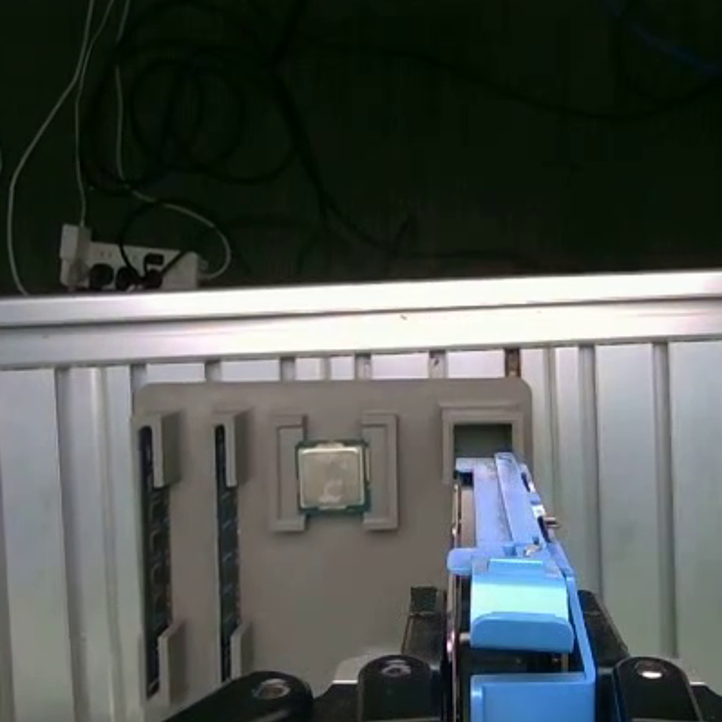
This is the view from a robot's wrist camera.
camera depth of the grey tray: 14.9 inches
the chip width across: 1.5 inches
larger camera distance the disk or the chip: the chip
